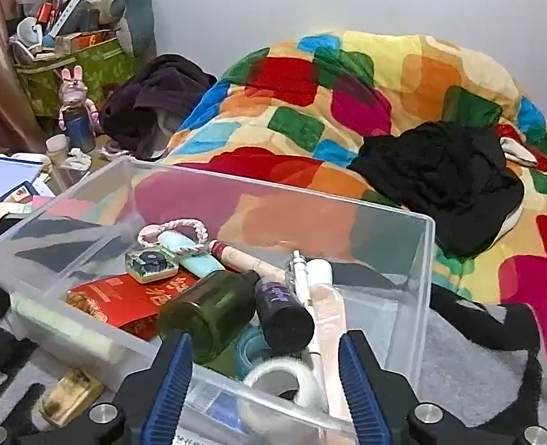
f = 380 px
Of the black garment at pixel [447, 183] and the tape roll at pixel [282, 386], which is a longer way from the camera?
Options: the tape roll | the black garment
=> the black garment
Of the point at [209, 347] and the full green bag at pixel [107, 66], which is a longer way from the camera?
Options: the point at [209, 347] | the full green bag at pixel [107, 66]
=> the full green bag at pixel [107, 66]
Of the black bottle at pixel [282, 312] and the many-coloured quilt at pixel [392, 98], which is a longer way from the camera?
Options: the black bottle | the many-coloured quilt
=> the many-coloured quilt
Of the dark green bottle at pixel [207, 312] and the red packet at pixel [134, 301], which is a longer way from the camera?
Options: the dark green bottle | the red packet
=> the red packet
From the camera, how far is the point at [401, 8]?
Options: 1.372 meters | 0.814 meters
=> 1.372 meters
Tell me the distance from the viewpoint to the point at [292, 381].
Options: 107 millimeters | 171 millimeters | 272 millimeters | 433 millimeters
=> 171 millimeters
